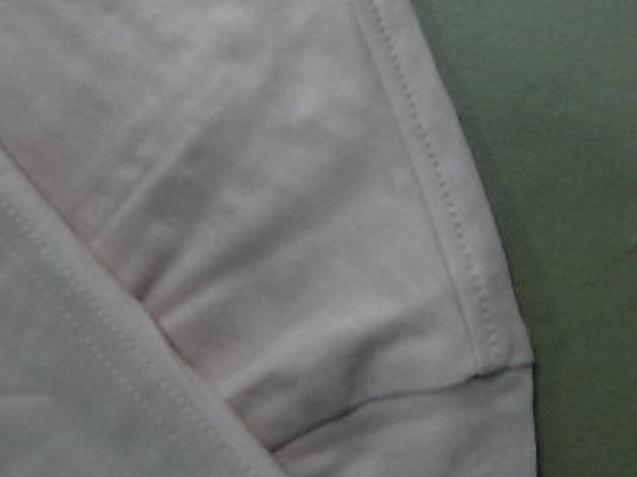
### what depth is the point at x=223, y=4 at
Report lengths in cm. Roughly is fine.
18 centimetres

### please estimate depth for the point at x=252, y=67
Report lengths in cm. Roughly is fine.
18 centimetres

### Estimate the distance from the camera to the point at x=277, y=79. Report lengths in cm. Roughly is fine.
17 centimetres

### How far away from the viewer does the point at x=137, y=461 sit, in cm? Roughly is fine.
18 centimetres

### depth of the point at x=417, y=4
Report lengths in cm. Roughly is fine.
17 centimetres

### is the point at x=244, y=257 further away than 10 centimetres from cam
Yes or no?
Yes

### Work out how far the point at x=130, y=384 is from the camera's viewpoint. Report lengths in cm. Roughly is fine.
18 centimetres

### How far are the point at x=137, y=461 and the point at x=277, y=79 from each other, in cm? Roughly is fine.
9 centimetres

